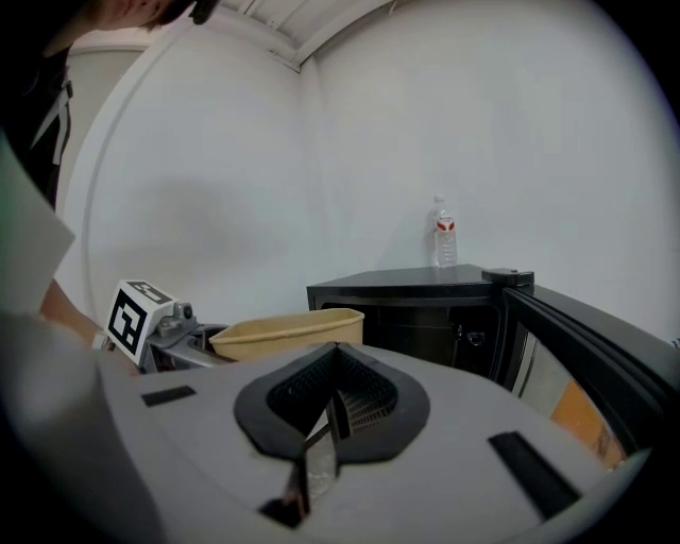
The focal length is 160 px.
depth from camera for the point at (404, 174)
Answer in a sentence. The distance between the lens and the point at (404, 174) is 0.539 m.
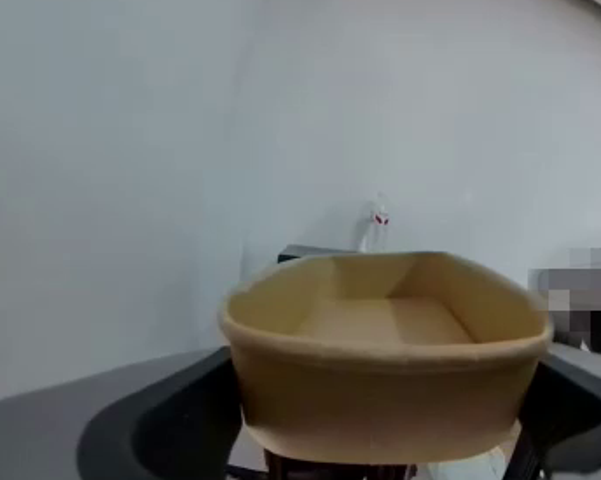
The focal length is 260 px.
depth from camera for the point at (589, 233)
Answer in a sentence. The distance between the lens and the point at (589, 233) is 0.773 m.
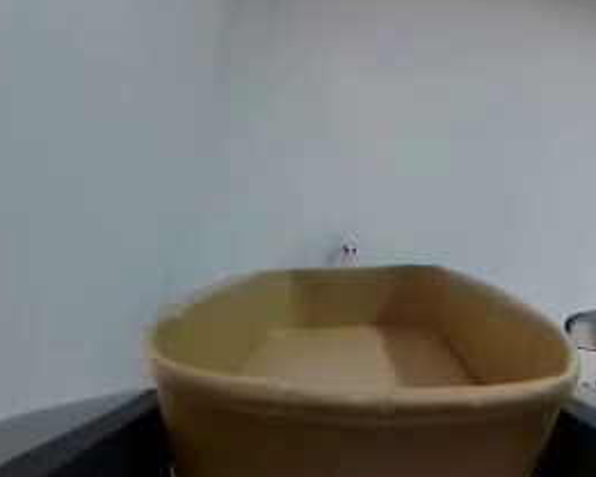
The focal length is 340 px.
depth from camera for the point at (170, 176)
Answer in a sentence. The distance between the lens and the point at (170, 176) is 1.141 m.
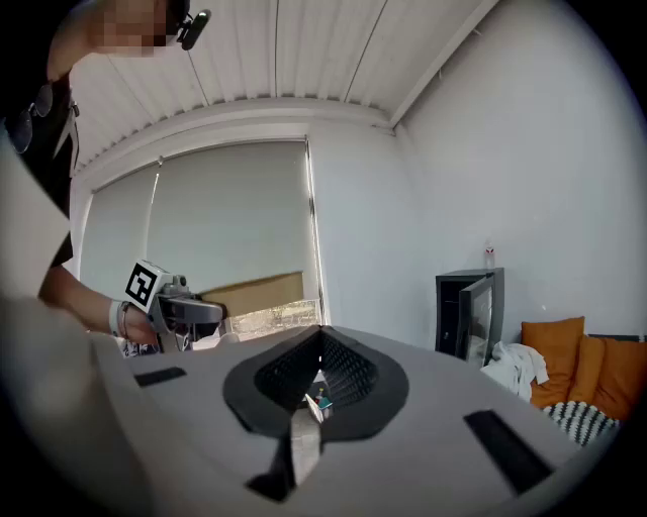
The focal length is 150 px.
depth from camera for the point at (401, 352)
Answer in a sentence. The distance between the lens and the point at (401, 352) is 0.061 m.
